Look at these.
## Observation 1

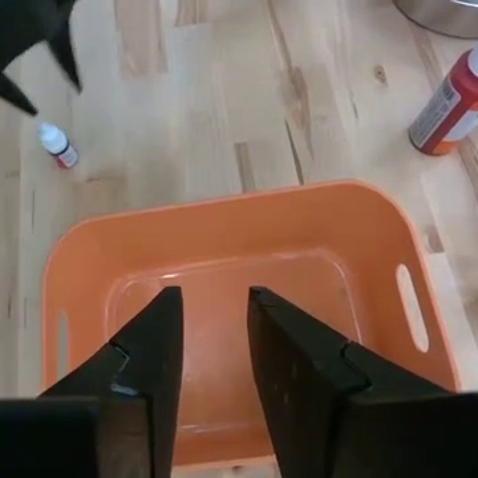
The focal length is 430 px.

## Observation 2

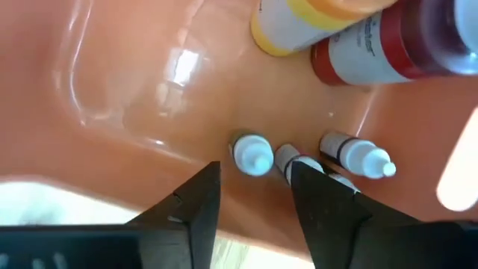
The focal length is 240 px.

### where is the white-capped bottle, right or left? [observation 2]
right

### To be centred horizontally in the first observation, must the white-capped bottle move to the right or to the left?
right

